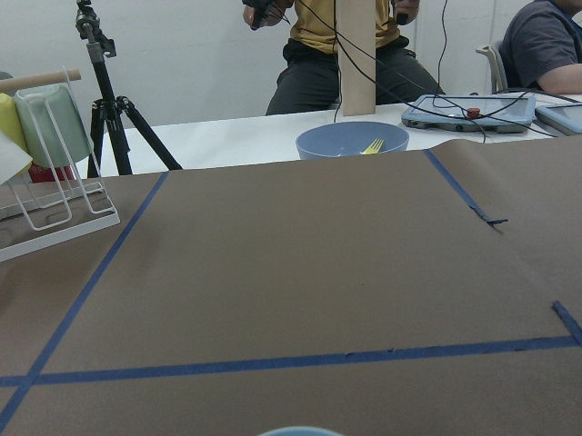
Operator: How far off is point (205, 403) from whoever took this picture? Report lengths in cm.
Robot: I'd say 28.0 cm.
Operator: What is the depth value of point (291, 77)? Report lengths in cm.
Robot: I'd estimate 147.2 cm.
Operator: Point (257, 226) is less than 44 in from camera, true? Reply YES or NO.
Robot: YES.
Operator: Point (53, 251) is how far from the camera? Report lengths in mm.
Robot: 475 mm or so.
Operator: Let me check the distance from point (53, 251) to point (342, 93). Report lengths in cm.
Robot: Around 91.3 cm, point to point.
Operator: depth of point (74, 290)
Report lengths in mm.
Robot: That's 405 mm.
